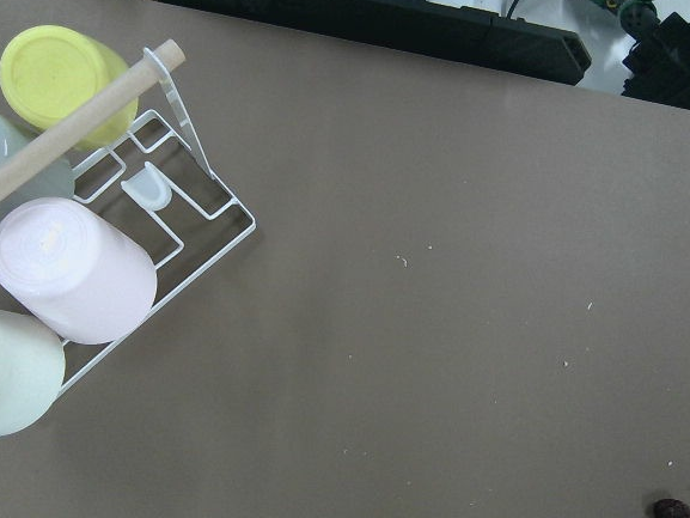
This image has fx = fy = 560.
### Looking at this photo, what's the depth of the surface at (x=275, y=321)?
I'd say 45.0 cm.

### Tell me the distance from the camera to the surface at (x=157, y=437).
Approximately 42.3 cm.

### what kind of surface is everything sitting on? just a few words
a plain grayish-brown tabletop

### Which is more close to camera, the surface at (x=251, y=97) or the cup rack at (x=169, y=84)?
The cup rack at (x=169, y=84) is closest.

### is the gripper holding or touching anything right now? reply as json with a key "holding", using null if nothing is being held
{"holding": null}

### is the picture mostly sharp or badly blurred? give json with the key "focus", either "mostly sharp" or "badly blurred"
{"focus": "mostly sharp"}

